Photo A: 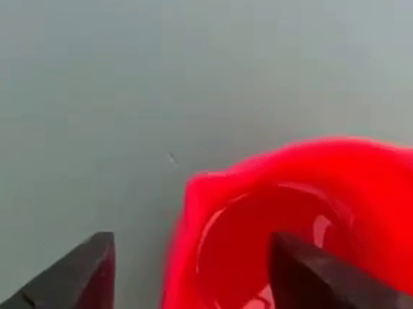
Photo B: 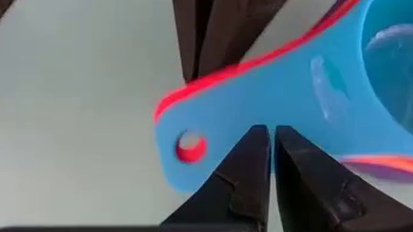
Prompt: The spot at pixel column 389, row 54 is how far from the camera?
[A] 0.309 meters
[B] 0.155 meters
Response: B

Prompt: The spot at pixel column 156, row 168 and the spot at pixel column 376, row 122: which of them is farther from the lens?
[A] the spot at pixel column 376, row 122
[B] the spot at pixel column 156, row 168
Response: B

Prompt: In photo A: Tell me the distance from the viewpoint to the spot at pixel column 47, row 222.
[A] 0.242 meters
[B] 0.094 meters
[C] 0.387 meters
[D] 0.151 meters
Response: D

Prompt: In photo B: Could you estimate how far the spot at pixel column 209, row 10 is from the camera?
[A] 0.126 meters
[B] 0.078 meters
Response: A

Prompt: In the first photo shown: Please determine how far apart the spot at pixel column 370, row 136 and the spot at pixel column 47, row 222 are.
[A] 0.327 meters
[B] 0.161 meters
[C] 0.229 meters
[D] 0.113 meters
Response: D

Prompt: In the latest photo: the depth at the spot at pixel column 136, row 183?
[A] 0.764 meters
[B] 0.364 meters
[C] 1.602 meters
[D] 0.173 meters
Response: D

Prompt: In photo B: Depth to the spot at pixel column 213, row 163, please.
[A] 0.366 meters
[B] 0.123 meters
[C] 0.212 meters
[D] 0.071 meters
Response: B

